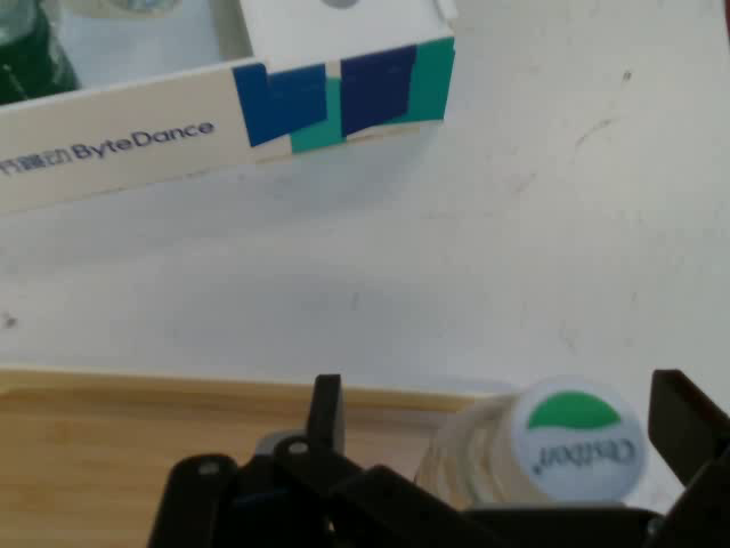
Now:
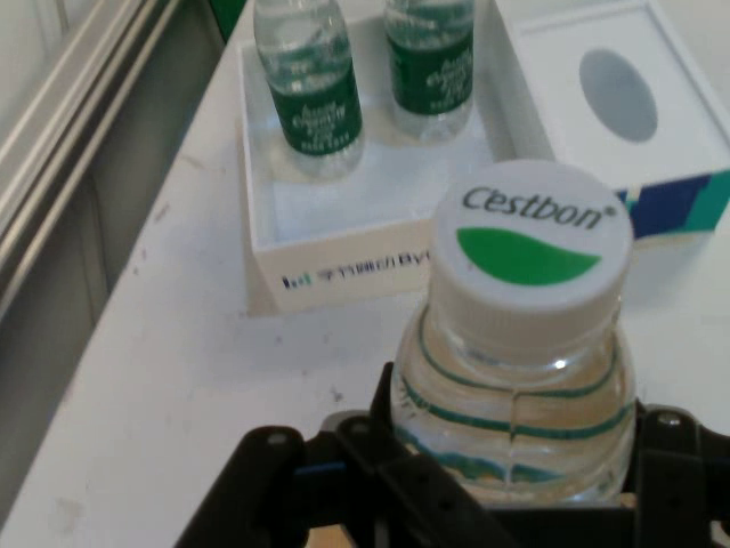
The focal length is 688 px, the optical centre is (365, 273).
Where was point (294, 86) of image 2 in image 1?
out of view
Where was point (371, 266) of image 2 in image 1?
[40, 162]
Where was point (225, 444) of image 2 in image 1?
out of view
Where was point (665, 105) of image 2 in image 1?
out of view
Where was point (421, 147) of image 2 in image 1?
[133, 22]
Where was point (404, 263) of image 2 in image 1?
[83, 157]
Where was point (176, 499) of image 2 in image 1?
out of view
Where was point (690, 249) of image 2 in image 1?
[418, 139]
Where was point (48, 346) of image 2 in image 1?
out of view
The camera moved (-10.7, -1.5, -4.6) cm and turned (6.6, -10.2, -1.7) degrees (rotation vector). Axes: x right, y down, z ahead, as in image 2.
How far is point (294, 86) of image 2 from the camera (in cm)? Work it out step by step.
Match in image 1: out of view, so can't triangulate
Depth ≈ 45.4 cm
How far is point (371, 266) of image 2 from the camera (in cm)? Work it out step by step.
Match in image 1: (40, 162)
Lens distortion: small
With the camera's turn undone = (40, 162) rotated by (-6.6, 10.2, 1.7) degrees = (184, 240)
Parallax in x = 184 − 371 = -187 px
Pixels from centre = 184 − 365 = -181 px
Depth = (focal length × move right − pixels from centre × move ahead) / parallax = (688 × (-10.7) − (-181) × (-4.6)) / (-187) = (-7361.6 − 832.6) / (-187) = -8194.2 / (-187) = 43.8 cm
